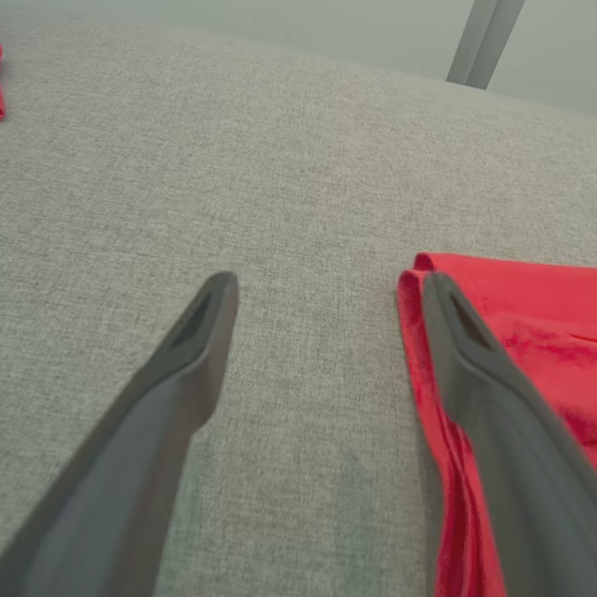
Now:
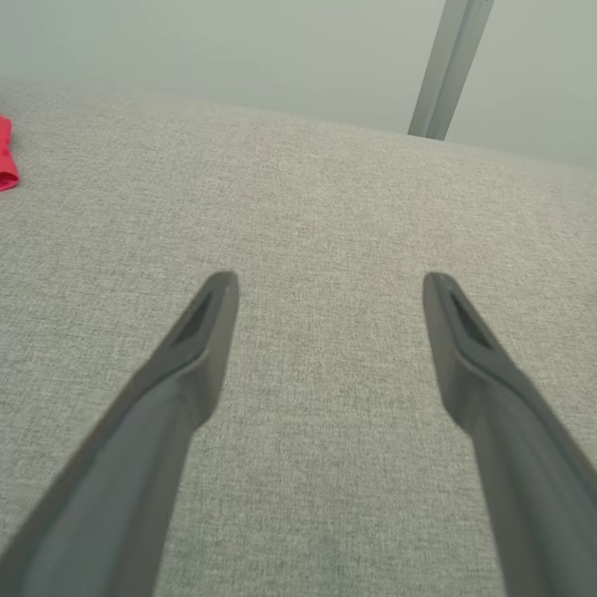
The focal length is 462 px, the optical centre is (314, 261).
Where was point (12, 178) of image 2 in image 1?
out of view
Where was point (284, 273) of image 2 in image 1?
[310, 237]
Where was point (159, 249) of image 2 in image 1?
[163, 201]
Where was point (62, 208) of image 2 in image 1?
[51, 148]
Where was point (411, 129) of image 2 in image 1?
[450, 75]
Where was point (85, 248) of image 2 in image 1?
[75, 197]
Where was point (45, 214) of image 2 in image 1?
[31, 154]
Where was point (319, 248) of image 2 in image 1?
[352, 208]
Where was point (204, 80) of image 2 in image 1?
[225, 17]
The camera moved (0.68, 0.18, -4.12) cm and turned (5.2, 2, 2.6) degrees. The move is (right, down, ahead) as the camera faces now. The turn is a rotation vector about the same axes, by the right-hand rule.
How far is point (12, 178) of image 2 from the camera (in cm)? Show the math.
Same point in image 1: out of view, so can't triangulate
Depth: about 27.6 cm
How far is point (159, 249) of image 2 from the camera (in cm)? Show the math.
Same point in image 1: (163, 201)
Lens distortion: small
Without the rotation = (163, 201) rotated by (-5.2, -2, -2.6) degrees = (144, 250)
Parallax in x = 144 - 159 = -15 px
Pixels from centre = 144 - 314 = -170 px
Depth = (focal length * move right - pixels from centre * move ahead) / parallax = (462 * 0.68 - (-170) * (-4.12)) / (-15) = (314.16 - 700.4) / (-15) = -386.24 / (-15) = 25.7 cm
